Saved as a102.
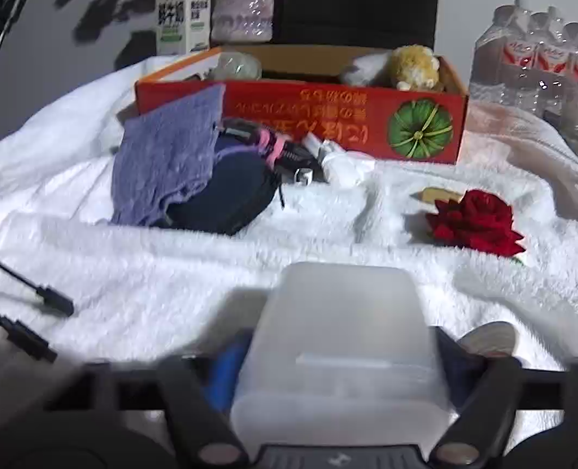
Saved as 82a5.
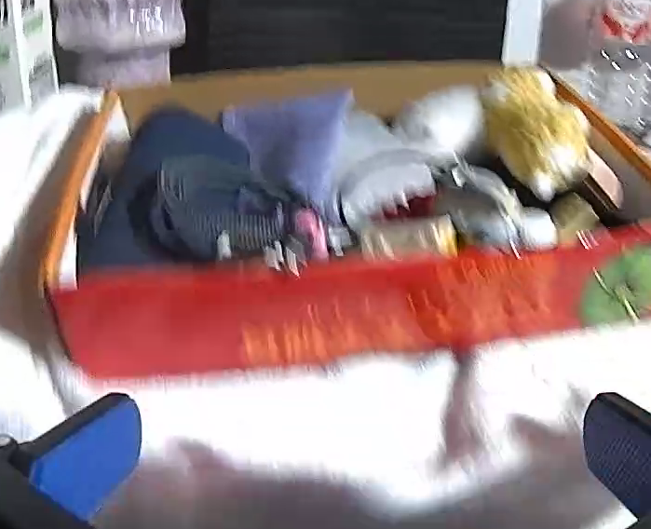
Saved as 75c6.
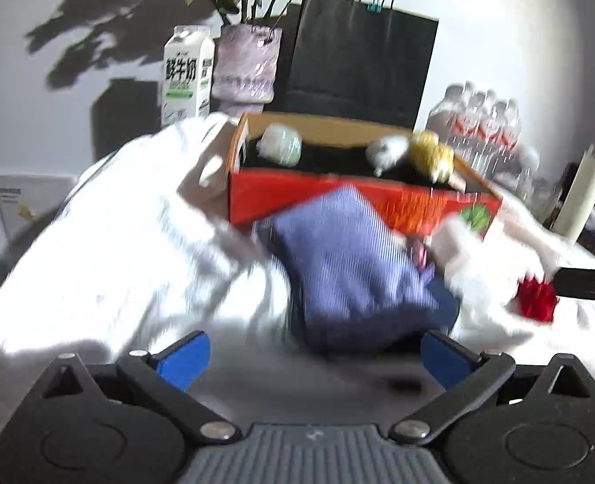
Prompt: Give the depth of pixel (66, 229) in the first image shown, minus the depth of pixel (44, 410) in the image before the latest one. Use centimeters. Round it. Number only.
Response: -5

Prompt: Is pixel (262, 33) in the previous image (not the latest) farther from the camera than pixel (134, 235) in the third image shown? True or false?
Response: true

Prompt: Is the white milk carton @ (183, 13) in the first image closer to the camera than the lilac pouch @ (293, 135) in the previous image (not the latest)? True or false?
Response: false

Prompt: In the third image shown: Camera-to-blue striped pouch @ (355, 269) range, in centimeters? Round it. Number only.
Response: 25

